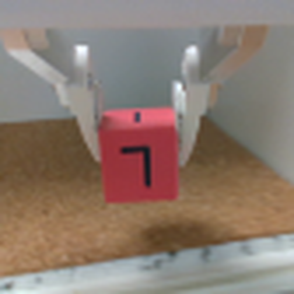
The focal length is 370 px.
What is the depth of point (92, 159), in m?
0.352
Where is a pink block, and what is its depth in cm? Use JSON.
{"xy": [138, 148], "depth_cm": 15.9}
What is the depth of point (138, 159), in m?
0.161
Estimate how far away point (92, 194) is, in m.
0.284
